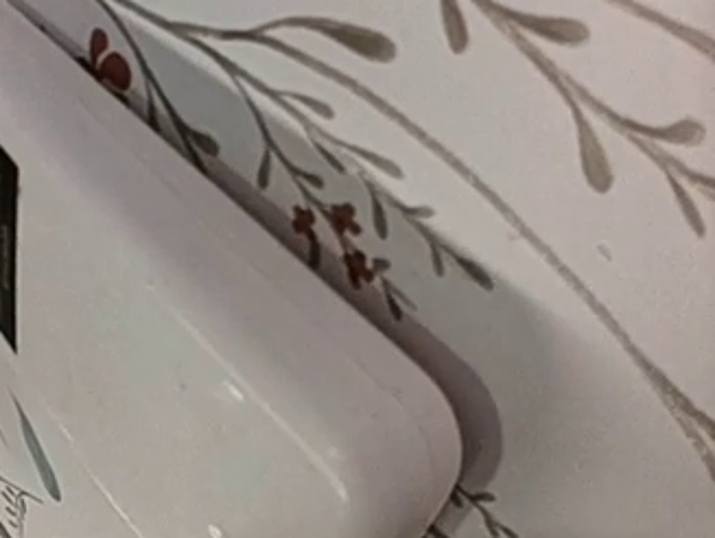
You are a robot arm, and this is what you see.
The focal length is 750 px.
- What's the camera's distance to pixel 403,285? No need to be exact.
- That's 0.08 m.
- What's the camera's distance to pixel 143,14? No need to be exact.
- That's 0.09 m.
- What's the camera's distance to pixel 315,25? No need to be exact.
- That's 0.08 m.
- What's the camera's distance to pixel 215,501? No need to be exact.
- That's 0.08 m.
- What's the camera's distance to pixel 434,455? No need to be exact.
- That's 0.07 m.
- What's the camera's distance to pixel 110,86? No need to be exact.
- That's 0.10 m.
